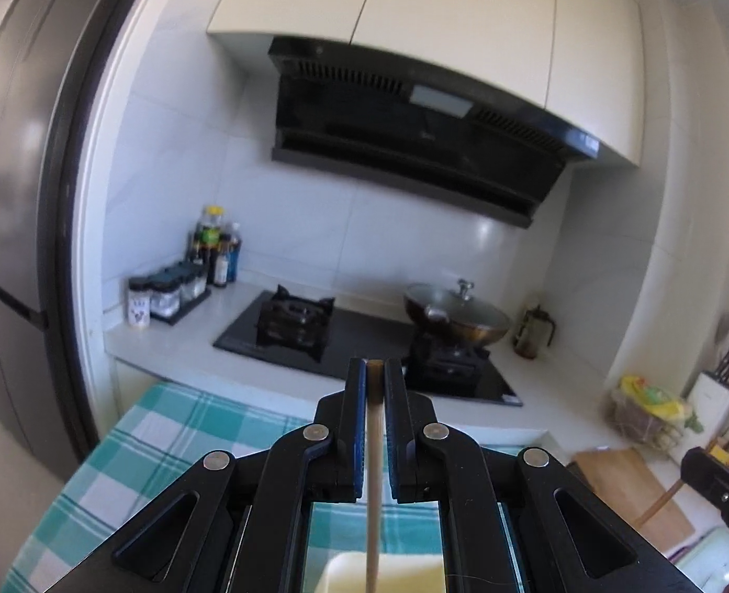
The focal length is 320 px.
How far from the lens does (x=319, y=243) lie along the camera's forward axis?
3.558ft

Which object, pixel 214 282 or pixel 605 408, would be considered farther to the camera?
pixel 214 282

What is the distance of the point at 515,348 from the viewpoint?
3.578ft

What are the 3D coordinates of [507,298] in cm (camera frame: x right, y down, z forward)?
(54.5, 1.2, 114.8)

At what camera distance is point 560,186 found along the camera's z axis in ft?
3.380

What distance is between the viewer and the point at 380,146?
0.864m

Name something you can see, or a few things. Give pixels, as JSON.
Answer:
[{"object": "wooden chopstick", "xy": [373, 495]}, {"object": "knife block", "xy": [717, 385]}, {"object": "cream container", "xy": [406, 586]}, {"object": "fridge", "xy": [13, 233]}]

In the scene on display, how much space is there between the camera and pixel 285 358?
69.1cm

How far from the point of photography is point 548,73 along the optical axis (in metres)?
0.582

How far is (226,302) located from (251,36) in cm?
74.4

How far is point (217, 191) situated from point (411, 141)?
26.76 inches

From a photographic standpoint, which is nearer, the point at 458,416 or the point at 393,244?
the point at 458,416

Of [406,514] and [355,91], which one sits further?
[355,91]

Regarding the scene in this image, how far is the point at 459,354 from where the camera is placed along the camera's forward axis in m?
0.832

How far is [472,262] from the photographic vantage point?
1111mm

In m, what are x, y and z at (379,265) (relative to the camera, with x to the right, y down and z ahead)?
(0.050, -0.107, 1.109)

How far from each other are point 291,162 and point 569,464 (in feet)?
3.584

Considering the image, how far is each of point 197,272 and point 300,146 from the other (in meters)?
0.482
